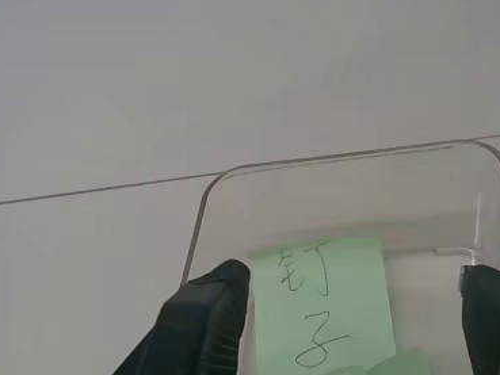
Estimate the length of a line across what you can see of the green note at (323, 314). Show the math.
Real span ≈ 5.2 cm
Edge pixels: (255, 324), (389, 306)
Apparent span = √((389 - 255)² + (324 - 306)²) = 135 px
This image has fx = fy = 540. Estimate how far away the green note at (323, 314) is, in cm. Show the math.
Distance from the camera = focal length · real span / apparent span = 540 · 5.2 / 135 = 20.8 cm
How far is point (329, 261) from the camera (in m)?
0.215
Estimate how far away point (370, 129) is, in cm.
27.1
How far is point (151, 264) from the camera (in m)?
0.244
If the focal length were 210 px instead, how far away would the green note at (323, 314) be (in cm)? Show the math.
Distance from the camera = focal length · real span / apparent span = 210 · 5.2 / 135 = 8.1 cm
